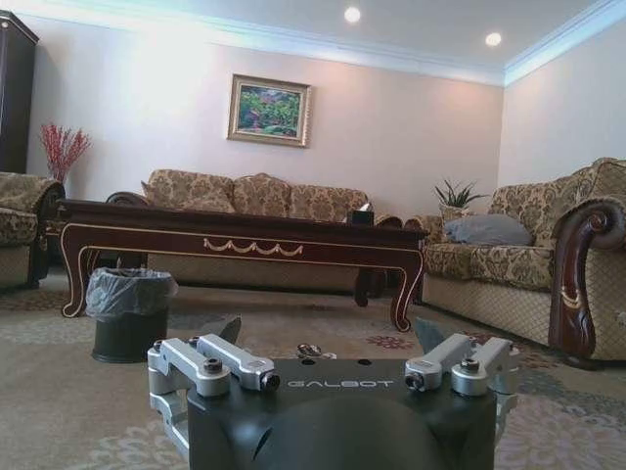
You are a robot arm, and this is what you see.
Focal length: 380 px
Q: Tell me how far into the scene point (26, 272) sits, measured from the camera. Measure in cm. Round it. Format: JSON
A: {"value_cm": 214}
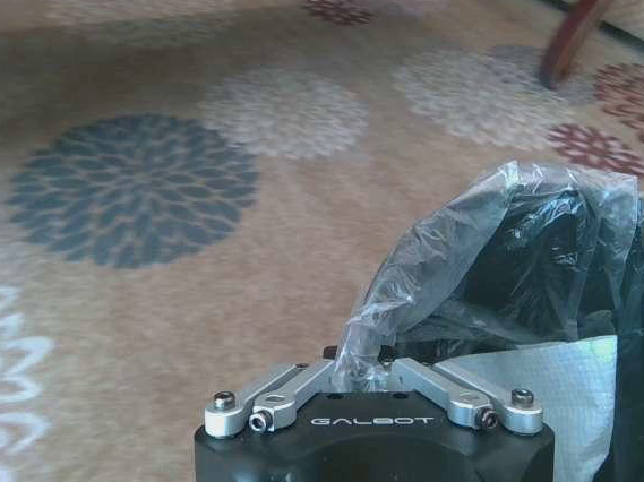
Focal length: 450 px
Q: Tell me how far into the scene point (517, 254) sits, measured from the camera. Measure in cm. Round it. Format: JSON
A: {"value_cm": 23}
